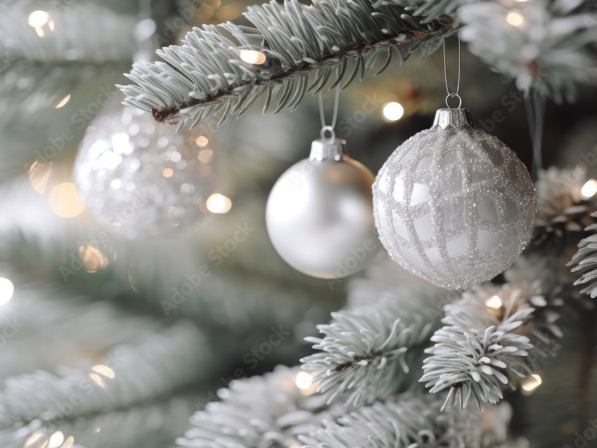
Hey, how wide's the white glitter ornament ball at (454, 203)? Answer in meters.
0.068
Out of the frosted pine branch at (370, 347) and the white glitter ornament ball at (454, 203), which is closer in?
white glitter ornament ball
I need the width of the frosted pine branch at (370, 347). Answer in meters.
0.043
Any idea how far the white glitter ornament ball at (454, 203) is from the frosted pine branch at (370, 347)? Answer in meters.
0.081
